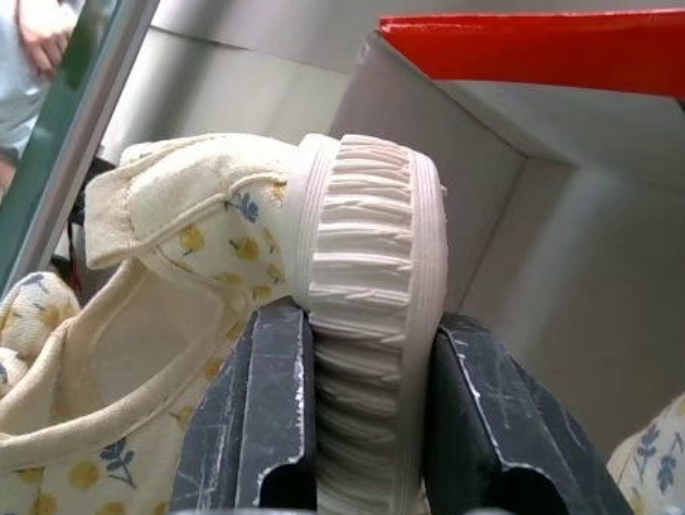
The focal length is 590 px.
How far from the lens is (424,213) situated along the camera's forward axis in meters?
0.09

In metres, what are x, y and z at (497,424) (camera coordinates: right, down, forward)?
(0.017, 0.019, 0.065)

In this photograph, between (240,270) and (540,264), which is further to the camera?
(540,264)

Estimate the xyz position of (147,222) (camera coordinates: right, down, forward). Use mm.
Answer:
(-38, -7, 116)

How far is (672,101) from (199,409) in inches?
4.13

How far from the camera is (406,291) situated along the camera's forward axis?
3.14 inches

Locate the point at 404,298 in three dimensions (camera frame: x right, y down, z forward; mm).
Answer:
(8, 6, 79)

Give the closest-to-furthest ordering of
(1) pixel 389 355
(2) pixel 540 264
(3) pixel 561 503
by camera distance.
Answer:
(3) pixel 561 503, (1) pixel 389 355, (2) pixel 540 264

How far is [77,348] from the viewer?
0.13m

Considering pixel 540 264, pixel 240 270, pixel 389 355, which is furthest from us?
pixel 540 264

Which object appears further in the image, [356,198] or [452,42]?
[452,42]

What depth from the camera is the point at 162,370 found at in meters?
0.13

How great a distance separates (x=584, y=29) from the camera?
0.12m

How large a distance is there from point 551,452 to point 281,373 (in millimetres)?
31

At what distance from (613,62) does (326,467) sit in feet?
0.30

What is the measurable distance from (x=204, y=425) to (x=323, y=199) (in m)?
0.04

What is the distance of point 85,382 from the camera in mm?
131

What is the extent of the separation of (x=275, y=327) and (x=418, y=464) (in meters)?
0.03

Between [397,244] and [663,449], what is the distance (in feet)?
0.16

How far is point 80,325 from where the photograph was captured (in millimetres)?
129

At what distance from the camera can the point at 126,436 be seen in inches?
4.93

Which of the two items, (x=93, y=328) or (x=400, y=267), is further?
(x=93, y=328)

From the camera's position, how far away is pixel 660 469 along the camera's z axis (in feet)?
0.28
